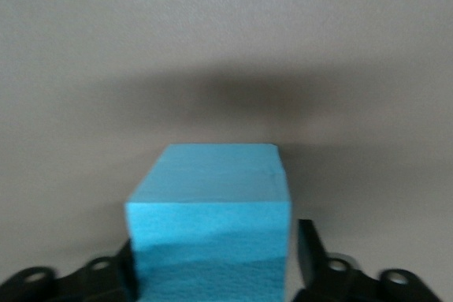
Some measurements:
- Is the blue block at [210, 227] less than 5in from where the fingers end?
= yes
